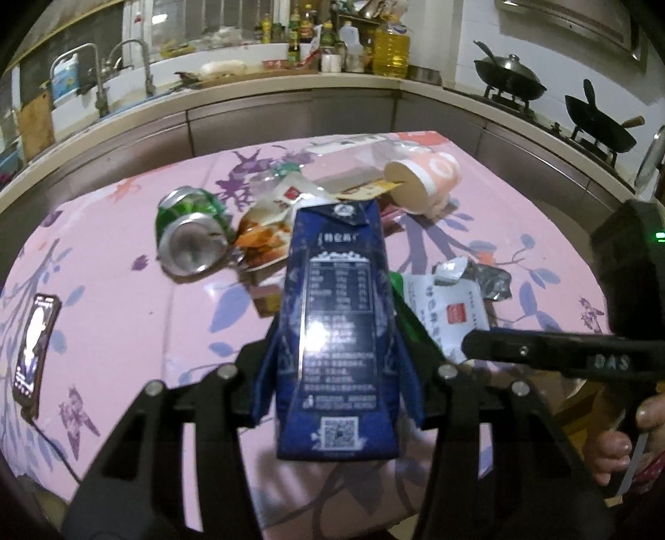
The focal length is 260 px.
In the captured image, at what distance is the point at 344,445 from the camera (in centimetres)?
6.5

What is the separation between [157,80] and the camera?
624 mm

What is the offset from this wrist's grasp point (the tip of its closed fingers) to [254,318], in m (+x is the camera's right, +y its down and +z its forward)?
(-0.067, 0.012, 0.072)

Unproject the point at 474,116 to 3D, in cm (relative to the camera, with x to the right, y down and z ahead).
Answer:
(43.4, -46.2, 62.4)

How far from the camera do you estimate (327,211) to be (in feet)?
0.357

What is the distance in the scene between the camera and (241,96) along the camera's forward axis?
538 millimetres

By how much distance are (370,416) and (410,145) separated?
15.24 inches

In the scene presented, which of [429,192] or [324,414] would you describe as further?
[429,192]

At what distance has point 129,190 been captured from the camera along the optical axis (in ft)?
1.142

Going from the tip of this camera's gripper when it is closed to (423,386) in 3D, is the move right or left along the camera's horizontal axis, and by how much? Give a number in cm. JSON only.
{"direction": "right", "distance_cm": 2.5}

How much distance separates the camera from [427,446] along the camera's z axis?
0.141 m

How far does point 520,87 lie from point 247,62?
1.101 meters

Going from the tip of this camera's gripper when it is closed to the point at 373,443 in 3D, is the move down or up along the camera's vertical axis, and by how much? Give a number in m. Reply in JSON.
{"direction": "down", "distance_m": 0.022}

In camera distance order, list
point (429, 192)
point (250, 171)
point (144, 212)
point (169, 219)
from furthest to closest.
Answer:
point (250, 171) > point (144, 212) > point (429, 192) > point (169, 219)

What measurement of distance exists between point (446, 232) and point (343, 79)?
2.201ft

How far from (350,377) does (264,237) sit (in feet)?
0.520

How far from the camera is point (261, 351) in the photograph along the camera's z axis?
0.269ft

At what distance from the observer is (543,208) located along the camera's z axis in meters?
0.459

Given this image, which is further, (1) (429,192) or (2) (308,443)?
(1) (429,192)

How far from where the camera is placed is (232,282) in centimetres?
22.4

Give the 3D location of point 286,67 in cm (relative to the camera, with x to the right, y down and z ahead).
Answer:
(-21.7, -84.5, 85.7)

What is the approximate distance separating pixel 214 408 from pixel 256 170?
1.259 feet

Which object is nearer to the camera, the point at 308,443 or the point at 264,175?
the point at 308,443

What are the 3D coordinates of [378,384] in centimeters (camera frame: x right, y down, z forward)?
(1.3, 3.8, 7.3)

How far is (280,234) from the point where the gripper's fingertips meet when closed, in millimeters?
114

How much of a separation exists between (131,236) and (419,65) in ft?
4.803

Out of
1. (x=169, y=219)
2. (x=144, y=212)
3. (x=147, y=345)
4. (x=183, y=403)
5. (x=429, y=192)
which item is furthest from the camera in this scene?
(x=144, y=212)
